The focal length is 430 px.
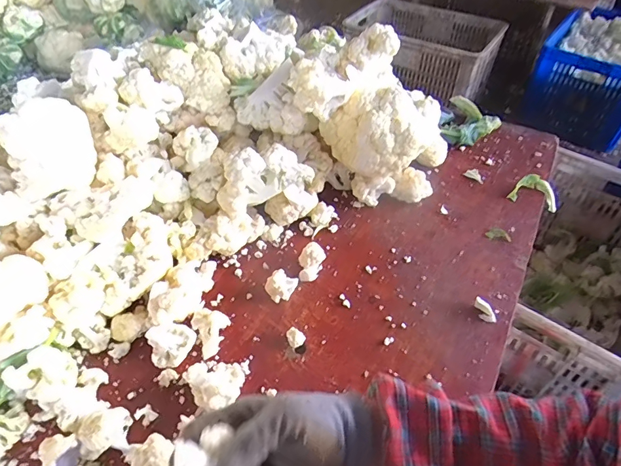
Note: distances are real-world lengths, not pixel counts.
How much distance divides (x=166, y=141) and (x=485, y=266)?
1.734 ft

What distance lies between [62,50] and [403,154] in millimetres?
1611

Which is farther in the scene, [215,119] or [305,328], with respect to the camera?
[215,119]

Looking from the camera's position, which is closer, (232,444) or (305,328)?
(232,444)

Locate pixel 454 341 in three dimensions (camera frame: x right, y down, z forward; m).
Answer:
(0.190, 0.144, 0.563)

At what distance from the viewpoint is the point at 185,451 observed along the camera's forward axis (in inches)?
10.94

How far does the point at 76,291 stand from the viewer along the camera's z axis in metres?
0.51

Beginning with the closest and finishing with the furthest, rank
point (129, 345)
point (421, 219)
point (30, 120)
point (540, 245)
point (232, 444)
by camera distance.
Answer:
point (232, 444)
point (30, 120)
point (129, 345)
point (421, 219)
point (540, 245)

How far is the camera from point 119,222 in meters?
0.57

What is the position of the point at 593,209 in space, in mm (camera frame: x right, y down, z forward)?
(700, -59, 1050)

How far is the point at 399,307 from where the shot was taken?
23.39 inches

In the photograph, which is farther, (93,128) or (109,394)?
(93,128)

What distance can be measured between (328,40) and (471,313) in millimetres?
597

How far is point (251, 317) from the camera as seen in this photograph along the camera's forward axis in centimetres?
58.1

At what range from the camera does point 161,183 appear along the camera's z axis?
584 mm

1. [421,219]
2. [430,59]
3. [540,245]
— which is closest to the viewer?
[421,219]

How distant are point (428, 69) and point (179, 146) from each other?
100.0 centimetres

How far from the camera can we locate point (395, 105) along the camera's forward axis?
60.0 cm

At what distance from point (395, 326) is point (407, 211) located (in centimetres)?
22.6

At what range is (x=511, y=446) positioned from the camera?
0.31m

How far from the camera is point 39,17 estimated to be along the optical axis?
5.488ft

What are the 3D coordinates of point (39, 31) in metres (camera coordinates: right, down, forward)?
(-1.073, -0.798, 1.684)

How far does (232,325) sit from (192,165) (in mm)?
234
